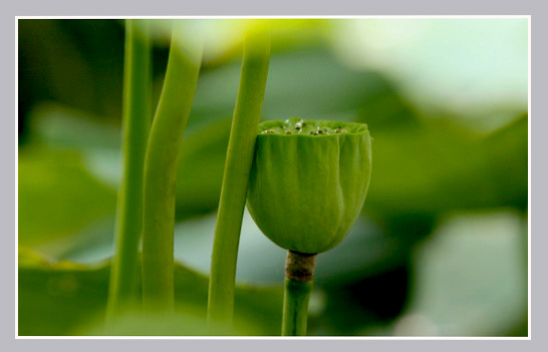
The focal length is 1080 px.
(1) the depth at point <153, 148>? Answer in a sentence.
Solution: Seen from the camera, point <153, 148> lies at a depth of 74.5 centimeters.
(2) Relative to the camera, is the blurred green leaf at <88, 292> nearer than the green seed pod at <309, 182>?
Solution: No
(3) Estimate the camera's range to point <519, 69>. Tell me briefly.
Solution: Point <519, 69> lies at roughly 109.3 centimeters from the camera.
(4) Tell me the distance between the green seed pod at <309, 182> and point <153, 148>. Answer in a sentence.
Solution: The vector from the green seed pod at <309, 182> to point <153, 148> has a length of 12.2 centimeters.
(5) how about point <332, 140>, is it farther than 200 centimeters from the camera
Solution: No
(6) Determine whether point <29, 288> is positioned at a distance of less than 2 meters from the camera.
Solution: Yes
